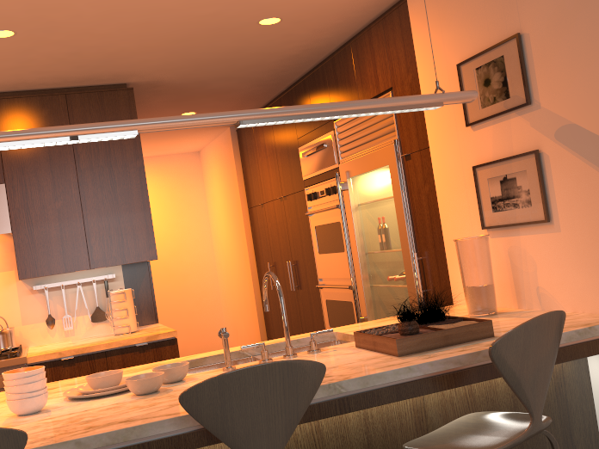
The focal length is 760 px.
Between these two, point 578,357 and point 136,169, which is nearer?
point 578,357

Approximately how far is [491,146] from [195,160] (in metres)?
6.15

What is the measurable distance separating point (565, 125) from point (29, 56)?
289cm

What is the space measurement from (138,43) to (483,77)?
6.52 feet

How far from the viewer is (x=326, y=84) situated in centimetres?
527

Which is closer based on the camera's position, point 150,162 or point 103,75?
point 103,75

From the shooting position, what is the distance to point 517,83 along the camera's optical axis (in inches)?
124

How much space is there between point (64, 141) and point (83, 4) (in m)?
1.14

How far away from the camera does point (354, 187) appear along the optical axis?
16.6 feet

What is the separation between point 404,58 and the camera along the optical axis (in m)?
4.17

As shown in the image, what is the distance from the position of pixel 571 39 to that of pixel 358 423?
1.62m

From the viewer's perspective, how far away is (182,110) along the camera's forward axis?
21.2 feet

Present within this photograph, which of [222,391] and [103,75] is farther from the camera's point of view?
[103,75]

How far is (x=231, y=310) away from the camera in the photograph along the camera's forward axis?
869cm

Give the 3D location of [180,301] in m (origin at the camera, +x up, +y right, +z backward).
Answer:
(-0.91, -1.40, -9.01)

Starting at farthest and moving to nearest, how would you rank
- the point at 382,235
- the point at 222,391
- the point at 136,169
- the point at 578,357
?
1. the point at 136,169
2. the point at 382,235
3. the point at 578,357
4. the point at 222,391

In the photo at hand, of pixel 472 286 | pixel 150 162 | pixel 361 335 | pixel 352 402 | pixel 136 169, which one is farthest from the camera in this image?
pixel 150 162

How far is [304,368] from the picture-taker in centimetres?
213

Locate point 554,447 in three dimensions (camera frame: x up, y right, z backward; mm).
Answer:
(-707, 808, -2411)

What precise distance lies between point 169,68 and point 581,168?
2.94 metres

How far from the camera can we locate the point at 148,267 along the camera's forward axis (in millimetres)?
5560

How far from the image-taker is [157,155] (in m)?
8.97

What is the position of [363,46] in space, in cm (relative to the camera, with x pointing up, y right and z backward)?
(109, 39, -463)
